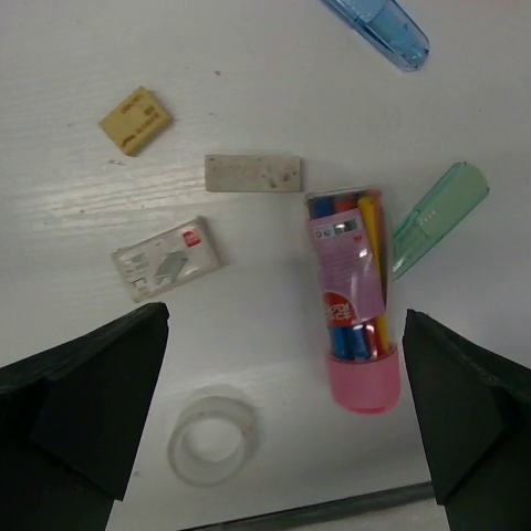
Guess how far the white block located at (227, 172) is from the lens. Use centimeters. 24.2 centimeters
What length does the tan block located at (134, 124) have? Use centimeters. 3.3 centimeters
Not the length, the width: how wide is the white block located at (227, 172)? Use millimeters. 20 millimeters
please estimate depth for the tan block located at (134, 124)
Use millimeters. 233 millimeters
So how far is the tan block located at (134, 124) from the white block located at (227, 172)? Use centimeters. 5.5 centimeters
